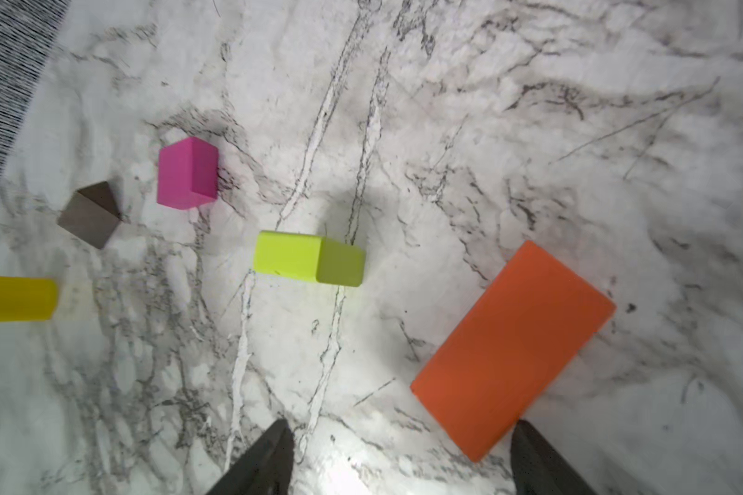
Question: If the photo were read like a map with north at the top, which of the orange block located at (x=540, y=312) or the magenta block located at (x=188, y=159) would be further south?
Answer: the orange block

Question: If a curtain were drawn across the photo starting from the right edge, would the magenta block located at (x=188, y=159) be hidden before the centre is?
Answer: no

Question: Measuring horizontal pixel position from the image's left edge, is the orange block located at (x=540, y=312) farther from that edge than the magenta block located at (x=188, y=159)?
Answer: yes

Question: If the orange block located at (x=540, y=312) and the magenta block located at (x=188, y=159) were towed in a line straight toward the camera, would the magenta block located at (x=188, y=159) be in front?
Answer: no

Question: A laser rangefinder at the camera fires one pulse that strikes both the orange block located at (x=540, y=312) and the magenta block located at (x=188, y=159). Does the reflection off the orange block located at (x=540, y=312) come back earlier?
Answer: yes

Question: If an object at the centre and the orange block located at (x=540, y=312) were listed from right to left, would the orange block located at (x=540, y=312) be listed after or before the centre object?
Answer: before

